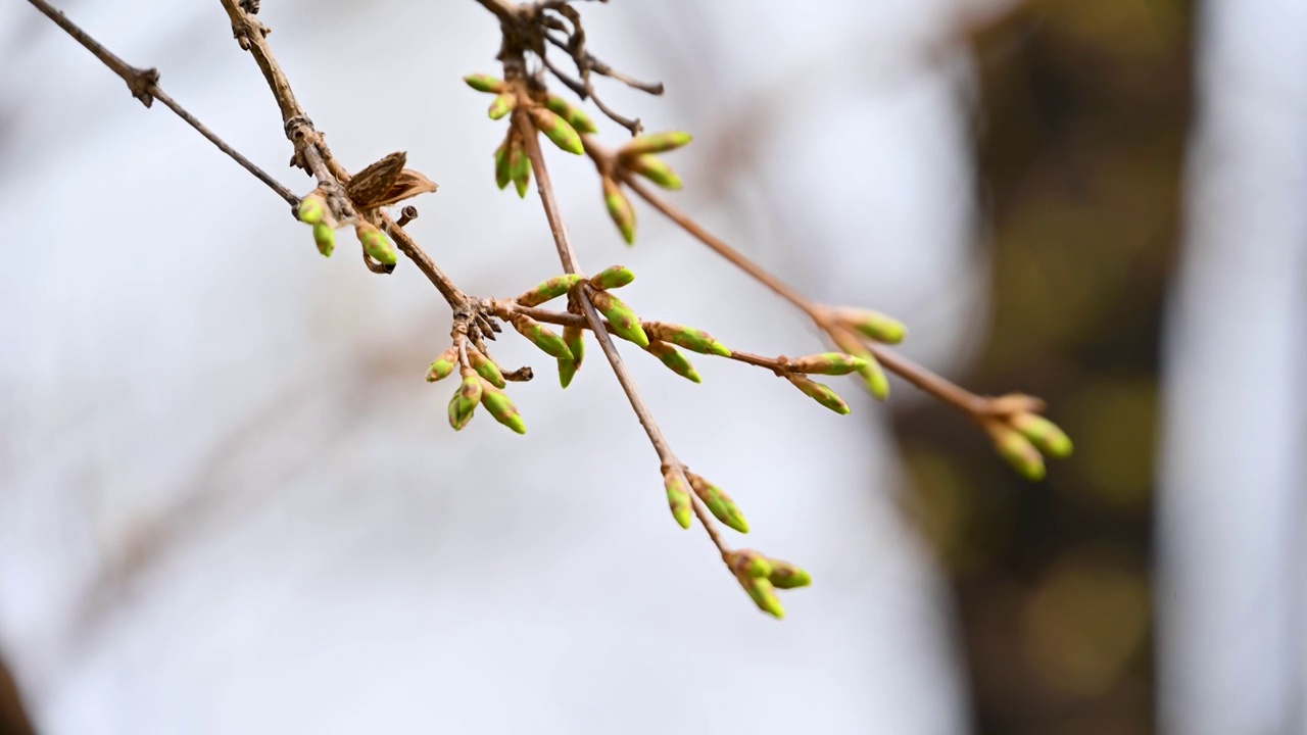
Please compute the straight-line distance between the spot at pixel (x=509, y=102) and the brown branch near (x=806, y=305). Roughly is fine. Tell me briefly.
Looks like 4 centimeters.
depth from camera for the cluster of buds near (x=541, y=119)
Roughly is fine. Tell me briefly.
11 centimeters, roughly.
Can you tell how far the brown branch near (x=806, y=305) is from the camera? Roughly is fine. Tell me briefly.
Close to 12 centimeters.
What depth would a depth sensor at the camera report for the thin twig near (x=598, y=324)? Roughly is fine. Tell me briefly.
Its depth is about 11 centimeters.
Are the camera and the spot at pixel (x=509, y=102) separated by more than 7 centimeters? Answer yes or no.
Yes.
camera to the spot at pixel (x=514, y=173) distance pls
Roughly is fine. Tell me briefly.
Maybe 11 centimeters.
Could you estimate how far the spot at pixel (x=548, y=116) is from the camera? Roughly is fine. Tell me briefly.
About 11 centimeters from the camera.
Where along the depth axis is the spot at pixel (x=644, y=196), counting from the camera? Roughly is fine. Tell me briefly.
Close to 11 centimeters.
